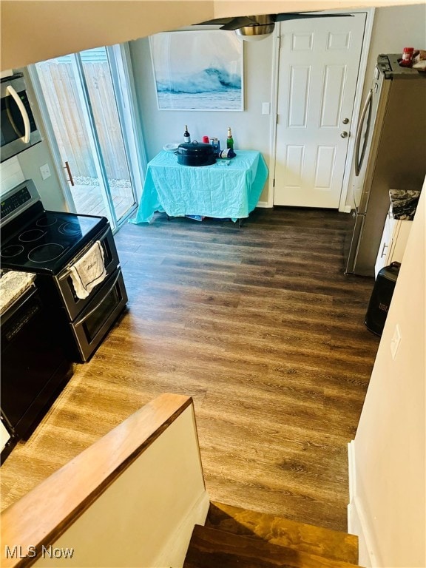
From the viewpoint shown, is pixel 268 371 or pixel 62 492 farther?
pixel 268 371

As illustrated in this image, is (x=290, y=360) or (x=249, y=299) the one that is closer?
(x=290, y=360)

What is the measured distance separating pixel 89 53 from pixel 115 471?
4.16 meters

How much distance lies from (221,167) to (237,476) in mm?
3099

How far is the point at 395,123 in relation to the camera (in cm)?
289

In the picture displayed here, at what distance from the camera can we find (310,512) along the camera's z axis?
2.11m

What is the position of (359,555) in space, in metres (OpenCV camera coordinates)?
(0.68, 1.25, 1.78)

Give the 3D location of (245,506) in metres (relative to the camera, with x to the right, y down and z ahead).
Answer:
(0.18, 1.24, 2.15)

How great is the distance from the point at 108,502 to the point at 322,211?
4.33 metres

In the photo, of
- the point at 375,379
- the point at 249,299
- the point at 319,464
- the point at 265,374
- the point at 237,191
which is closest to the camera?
the point at 375,379

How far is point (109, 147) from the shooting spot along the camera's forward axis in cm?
444

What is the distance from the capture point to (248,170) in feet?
13.7

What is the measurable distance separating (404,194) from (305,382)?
1.67 meters

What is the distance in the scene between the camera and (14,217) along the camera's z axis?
2752mm

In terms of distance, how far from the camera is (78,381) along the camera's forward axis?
2.88 metres

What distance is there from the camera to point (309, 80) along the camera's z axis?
4.05 meters

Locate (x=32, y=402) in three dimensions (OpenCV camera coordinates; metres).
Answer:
(-1.16, 0.77, 2.49)

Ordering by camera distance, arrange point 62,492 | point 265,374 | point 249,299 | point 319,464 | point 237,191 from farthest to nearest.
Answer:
point 237,191 > point 249,299 > point 265,374 > point 319,464 > point 62,492

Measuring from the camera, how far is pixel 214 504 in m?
2.04

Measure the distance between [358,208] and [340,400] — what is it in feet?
5.57

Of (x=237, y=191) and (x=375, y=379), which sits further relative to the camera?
(x=237, y=191)

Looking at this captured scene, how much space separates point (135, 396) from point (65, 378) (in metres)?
0.57

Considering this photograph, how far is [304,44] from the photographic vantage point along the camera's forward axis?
3.89m
